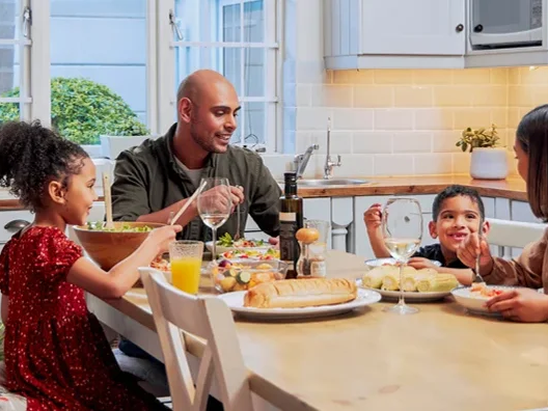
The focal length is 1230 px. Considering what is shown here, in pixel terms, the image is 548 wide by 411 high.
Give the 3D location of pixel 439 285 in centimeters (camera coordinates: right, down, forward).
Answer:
(33, 16, 247)

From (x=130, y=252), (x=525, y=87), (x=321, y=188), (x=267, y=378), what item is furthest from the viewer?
(x=525, y=87)

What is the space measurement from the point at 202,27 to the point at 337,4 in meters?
0.60

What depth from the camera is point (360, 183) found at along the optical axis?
17.0 feet

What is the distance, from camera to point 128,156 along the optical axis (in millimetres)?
3600

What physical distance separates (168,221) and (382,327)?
1.13 metres

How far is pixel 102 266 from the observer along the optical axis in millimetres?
2814

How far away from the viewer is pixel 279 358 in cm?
190

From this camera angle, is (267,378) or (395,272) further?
(395,272)

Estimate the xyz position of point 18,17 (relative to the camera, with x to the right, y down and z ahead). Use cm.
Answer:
(-103, -76, 493)

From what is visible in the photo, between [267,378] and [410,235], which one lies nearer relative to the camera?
[267,378]

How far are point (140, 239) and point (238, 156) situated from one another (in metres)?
1.01

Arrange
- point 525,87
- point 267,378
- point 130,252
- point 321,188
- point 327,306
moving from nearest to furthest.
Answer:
1. point 267,378
2. point 327,306
3. point 130,252
4. point 321,188
5. point 525,87

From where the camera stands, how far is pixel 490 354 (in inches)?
76.0

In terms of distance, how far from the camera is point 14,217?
4.26 meters

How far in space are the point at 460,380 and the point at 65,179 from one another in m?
1.23

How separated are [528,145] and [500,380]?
0.78 meters

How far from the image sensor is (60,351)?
8.52 ft

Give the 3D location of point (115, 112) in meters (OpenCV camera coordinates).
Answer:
(-0.67, -0.39, 5.17)

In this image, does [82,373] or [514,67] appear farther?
[514,67]

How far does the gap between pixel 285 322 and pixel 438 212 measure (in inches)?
31.4

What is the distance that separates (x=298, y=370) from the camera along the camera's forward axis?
1819 mm

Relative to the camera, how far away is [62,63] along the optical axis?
7.33 m
